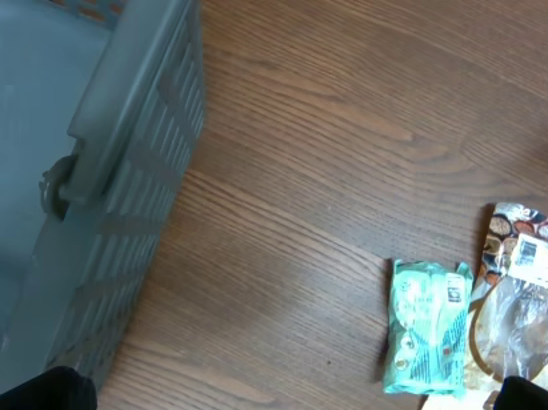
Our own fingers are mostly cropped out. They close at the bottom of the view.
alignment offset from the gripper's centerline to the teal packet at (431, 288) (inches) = 5 right, 5 down
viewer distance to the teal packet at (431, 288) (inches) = 15
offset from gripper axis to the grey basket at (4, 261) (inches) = 10 left, 4 down
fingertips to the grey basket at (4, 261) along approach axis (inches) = 10
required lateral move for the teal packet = right
